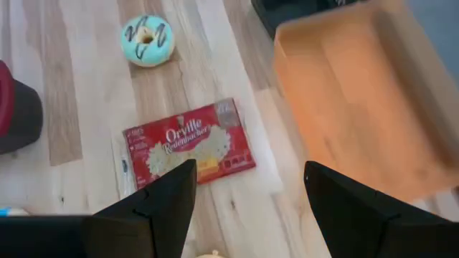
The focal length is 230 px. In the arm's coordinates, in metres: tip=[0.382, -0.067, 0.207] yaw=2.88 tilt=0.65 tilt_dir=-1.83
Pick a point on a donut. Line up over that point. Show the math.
Donut: at (147, 36)
Going straight down, the gripper lands at: (237, 189)
Error right in the picture ≈ -0.135 m
Error up in the picture ≈ 0.224 m
Picture right, in the arm's axes = (cos(yaw), sin(yaw)) = (cos(2.88), sin(2.88)) = (-0.966, 0.259)
Picture up, in the arm's axes = (-sin(yaw), cos(yaw)) = (-0.259, -0.966)
Move = error right × picture right + error up × picture up = -0.135 × (-0.966, 0.259) + 0.224 × (-0.259, -0.966) = (0.072, -0.251) m
Target = tip + move = (0.382, -0.067) + (0.072, -0.251) = (0.454, -0.318) m
Distance to move = √(0.072² + (-0.251)²) = 0.261 m
Lined up before the move (within 0.02 m)? 0.261 ≥ 0.02, so no
